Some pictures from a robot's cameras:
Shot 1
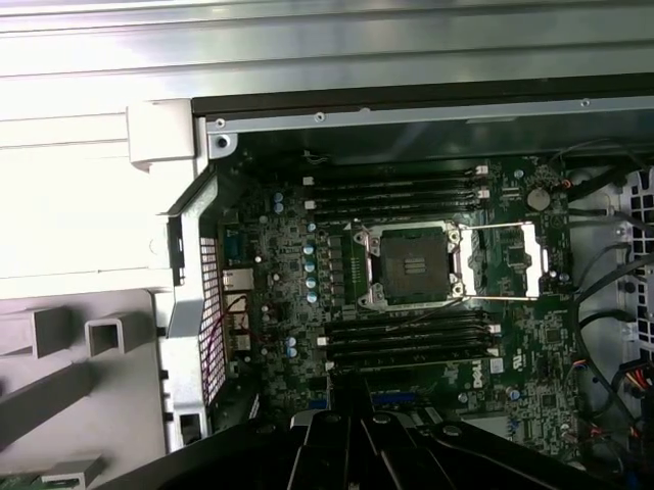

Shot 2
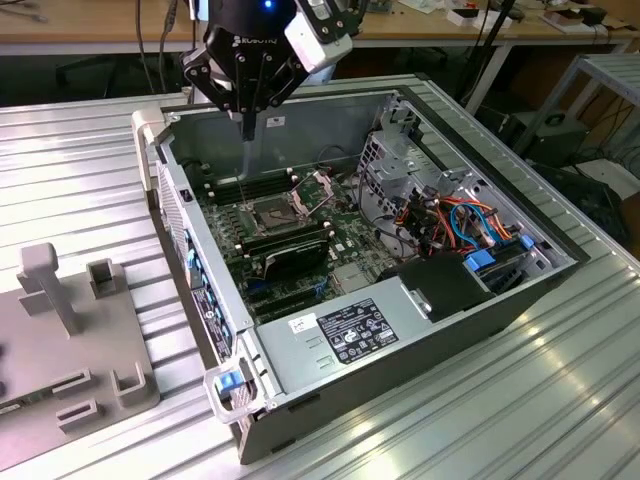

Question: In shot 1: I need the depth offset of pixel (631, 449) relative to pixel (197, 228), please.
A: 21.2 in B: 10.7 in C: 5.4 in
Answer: C

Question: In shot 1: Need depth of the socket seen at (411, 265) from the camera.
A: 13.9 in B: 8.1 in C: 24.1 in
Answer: A

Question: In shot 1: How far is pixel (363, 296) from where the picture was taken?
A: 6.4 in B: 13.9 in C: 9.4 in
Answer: B

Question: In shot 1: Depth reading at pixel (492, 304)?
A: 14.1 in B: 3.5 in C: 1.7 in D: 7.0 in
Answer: A

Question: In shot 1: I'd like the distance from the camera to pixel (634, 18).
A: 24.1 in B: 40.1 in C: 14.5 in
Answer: C

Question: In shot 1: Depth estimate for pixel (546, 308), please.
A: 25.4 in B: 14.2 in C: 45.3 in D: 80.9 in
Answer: B

